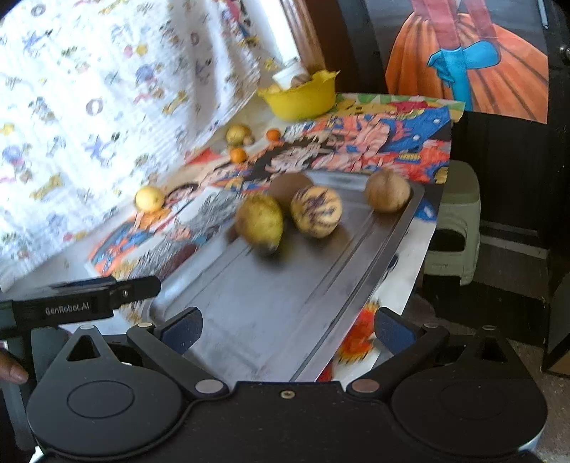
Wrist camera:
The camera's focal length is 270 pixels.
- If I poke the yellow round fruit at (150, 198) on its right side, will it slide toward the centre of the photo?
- no
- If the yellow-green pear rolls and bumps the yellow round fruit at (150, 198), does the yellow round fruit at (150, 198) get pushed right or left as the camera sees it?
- left
